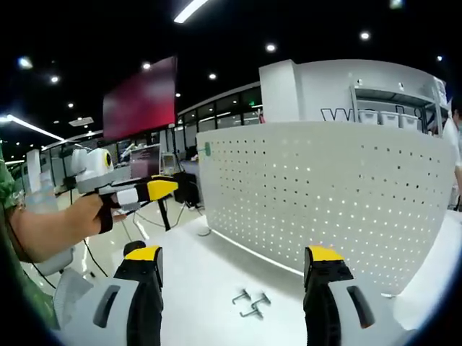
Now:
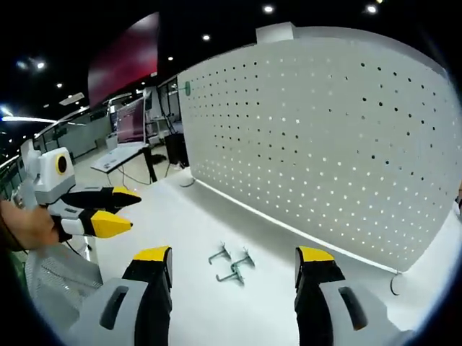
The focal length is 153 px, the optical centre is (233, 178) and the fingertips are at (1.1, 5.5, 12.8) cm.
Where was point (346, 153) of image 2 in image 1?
[346, 204]
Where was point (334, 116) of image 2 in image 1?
[336, 175]
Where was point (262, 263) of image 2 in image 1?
[277, 301]
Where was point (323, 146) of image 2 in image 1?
[328, 202]
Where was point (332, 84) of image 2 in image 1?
[334, 153]
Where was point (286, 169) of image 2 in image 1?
[296, 220]
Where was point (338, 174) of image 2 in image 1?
[339, 221]
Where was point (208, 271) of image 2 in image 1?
[232, 309]
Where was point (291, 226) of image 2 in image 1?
[301, 270]
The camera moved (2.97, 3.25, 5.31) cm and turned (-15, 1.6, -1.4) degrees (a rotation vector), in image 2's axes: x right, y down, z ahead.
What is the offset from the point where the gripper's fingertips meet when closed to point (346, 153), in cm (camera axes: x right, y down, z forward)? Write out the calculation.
Match in image 1: (346, 204)
Lens distortion: too large to triangulate
Depth by eye ≈ 17.5 cm
Right of the camera ≈ 16.5 cm
Down from the camera ≈ -3.6 cm
From the fingertips = (right, down, depth) − fingertips = (16.5, -3.6, 17.5) − (1.1, 5.5, 12.8) = (15.4, -9.1, 4.7) cm
Between the fingers? no
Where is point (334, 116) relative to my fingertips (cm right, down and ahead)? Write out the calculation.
Match in image 1: (336, 175)
Lens distortion: too large to triangulate
Depth by eye ≈ 16.8 cm
Right of the camera ≈ 14.3 cm
Down from the camera ≈ -8.7 cm
From the fingertips = (right, down, depth) − fingertips = (14.3, -8.7, 16.8) − (1.1, 5.5, 12.8) = (13.2, -14.2, 4.0) cm
Between the fingers? no
